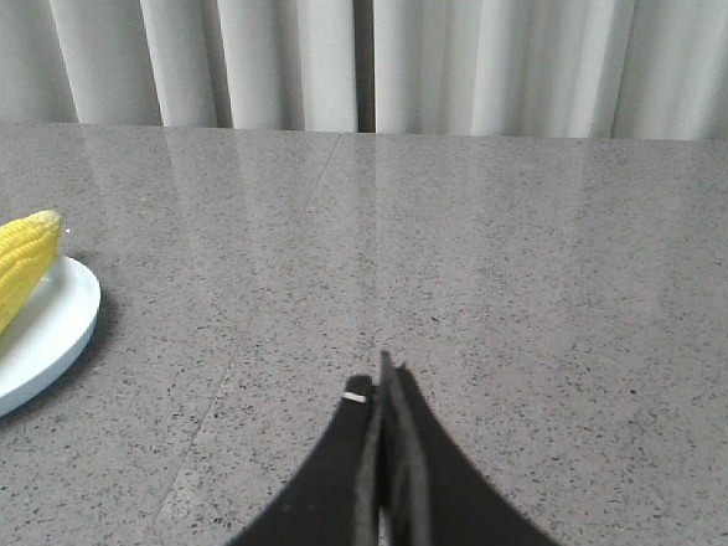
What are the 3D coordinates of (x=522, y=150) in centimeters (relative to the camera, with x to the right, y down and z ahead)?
(17.4, -13.4, 66.6)

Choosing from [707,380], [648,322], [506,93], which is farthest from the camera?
[506,93]

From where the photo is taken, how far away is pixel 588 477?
30.3cm

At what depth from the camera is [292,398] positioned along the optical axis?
0.352 metres

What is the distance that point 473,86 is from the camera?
27.24 inches

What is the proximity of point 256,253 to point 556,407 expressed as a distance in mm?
260

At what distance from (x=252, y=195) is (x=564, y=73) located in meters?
0.372

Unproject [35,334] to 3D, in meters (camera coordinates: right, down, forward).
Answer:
(-0.211, 0.039, 0.399)

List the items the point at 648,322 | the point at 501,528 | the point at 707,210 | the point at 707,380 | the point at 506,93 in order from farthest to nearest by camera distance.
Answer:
1. the point at 506,93
2. the point at 707,210
3. the point at 648,322
4. the point at 707,380
5. the point at 501,528

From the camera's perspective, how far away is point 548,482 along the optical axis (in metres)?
0.301

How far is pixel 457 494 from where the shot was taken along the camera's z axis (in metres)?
0.075

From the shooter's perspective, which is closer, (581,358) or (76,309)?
(581,358)

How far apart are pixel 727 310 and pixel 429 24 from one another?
43.1 cm

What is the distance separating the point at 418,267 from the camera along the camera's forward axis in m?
0.468

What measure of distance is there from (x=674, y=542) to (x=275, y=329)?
0.249 meters

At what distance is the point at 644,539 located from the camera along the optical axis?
0.902 ft

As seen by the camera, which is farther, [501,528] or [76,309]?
[76,309]

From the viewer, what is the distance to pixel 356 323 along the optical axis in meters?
0.410

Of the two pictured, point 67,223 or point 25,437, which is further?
point 67,223

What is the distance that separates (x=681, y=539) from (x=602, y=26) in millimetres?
531

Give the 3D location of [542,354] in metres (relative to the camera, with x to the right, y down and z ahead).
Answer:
(0.111, 0.050, 0.380)

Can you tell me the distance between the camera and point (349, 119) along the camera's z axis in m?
0.727

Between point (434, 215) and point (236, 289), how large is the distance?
193mm
